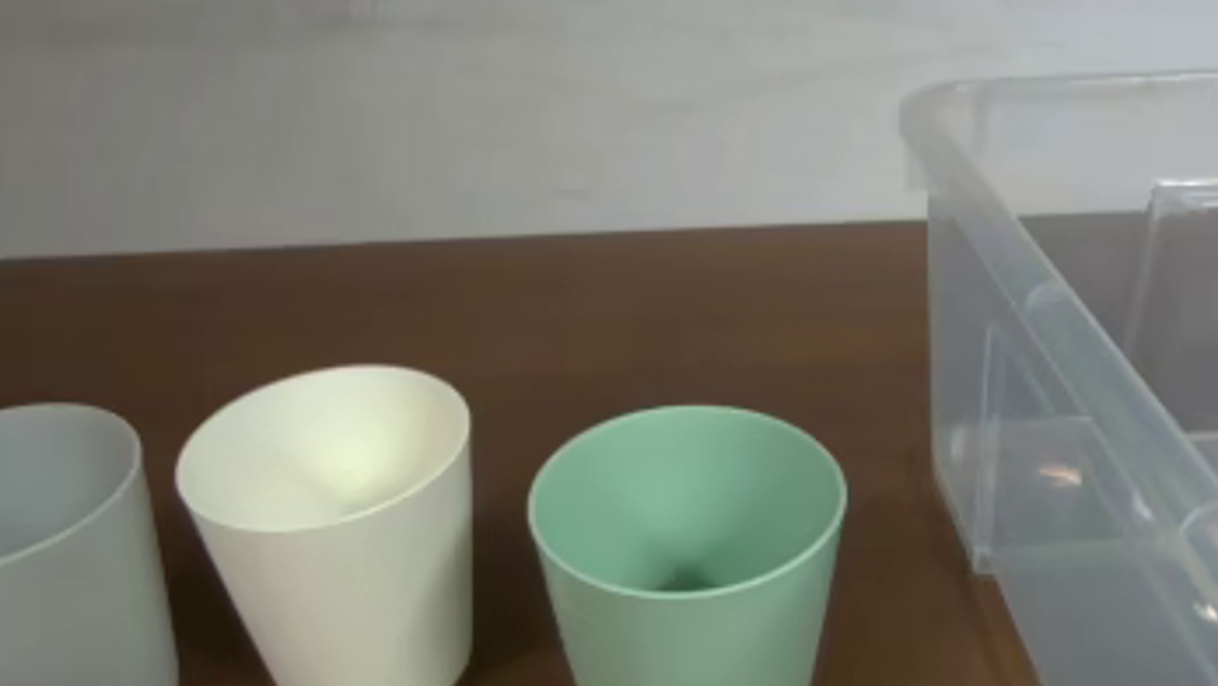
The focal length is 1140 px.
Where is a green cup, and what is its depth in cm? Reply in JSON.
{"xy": [687, 498], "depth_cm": 32.0}
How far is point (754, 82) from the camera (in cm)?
59.7
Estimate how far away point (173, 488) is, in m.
0.43
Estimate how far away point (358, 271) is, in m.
0.60
